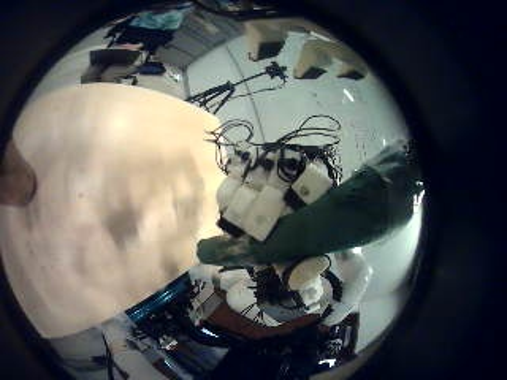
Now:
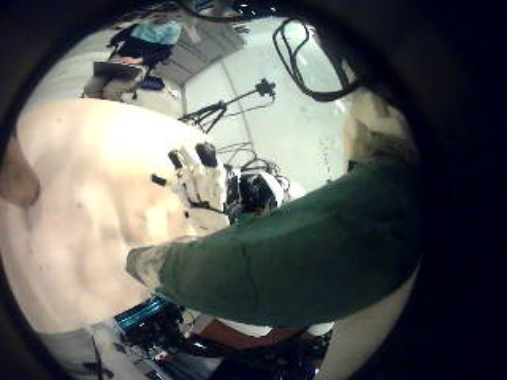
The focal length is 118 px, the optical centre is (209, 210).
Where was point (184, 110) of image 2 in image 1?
[187, 93]
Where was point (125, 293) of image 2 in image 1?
[135, 286]
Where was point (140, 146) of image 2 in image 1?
[144, 127]
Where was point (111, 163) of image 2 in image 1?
[113, 147]
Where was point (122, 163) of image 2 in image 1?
[125, 147]
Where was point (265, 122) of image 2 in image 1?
[274, 105]
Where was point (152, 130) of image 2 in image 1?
[157, 111]
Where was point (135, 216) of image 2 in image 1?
[142, 203]
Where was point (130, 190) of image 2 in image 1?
[136, 176]
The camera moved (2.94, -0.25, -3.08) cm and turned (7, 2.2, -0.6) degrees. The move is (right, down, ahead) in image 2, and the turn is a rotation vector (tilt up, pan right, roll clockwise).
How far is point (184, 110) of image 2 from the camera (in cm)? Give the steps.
Match in image 1: (187, 93)
Lens distortion: too large to triangulate
Depth by eye ≈ 150.6 cm
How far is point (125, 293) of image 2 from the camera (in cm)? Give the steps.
Match in image 1: (135, 286)
Lens distortion: too large to triangulate
Depth by eye ≈ 28.5 cm
